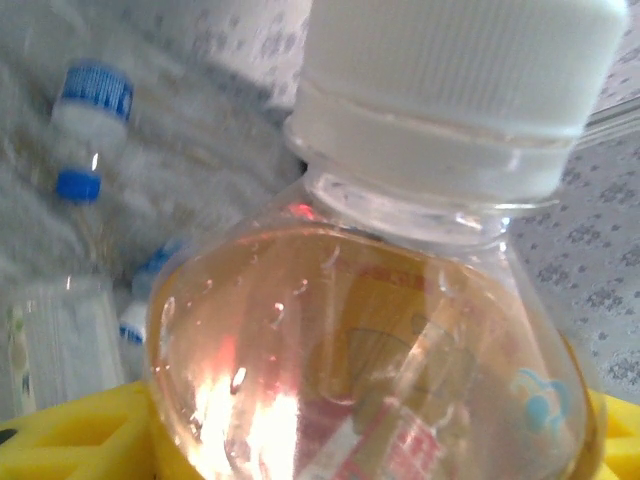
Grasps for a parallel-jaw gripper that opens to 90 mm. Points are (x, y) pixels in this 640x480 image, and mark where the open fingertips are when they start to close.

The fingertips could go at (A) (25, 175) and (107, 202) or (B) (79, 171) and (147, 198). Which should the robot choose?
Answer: A

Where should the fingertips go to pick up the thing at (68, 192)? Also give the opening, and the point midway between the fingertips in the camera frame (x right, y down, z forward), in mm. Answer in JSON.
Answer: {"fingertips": [[60, 162], [79, 223]], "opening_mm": 55, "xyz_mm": [-218, -41, 332]}

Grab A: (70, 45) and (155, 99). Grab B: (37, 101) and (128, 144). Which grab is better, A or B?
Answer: B

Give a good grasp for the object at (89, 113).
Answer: [[44, 70], [126, 151]]

